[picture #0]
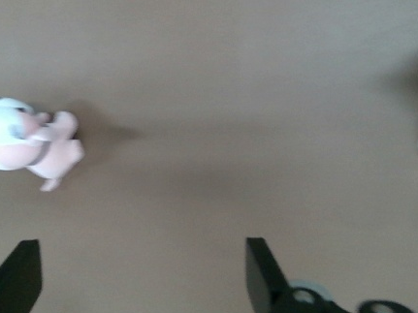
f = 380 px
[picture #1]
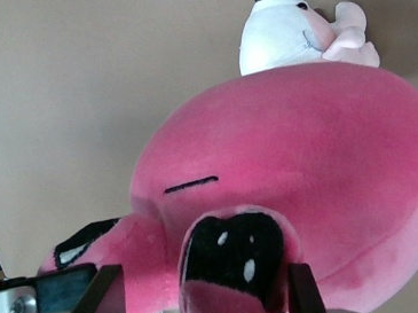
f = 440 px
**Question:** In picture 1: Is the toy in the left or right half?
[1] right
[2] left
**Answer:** 1

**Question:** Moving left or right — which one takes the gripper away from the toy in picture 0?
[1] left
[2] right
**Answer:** 2

